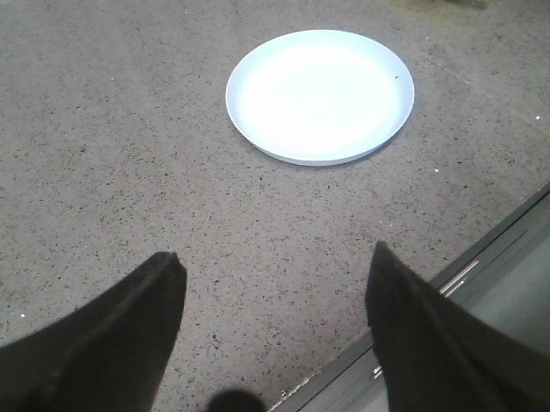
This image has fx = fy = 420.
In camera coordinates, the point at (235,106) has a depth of 42.0 cm.
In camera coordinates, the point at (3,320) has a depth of 32.5 cm.
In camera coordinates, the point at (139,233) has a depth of 36.0 cm.
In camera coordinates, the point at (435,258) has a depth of 32.7 cm.
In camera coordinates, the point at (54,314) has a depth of 32.5 cm.
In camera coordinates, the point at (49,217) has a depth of 37.7 cm.
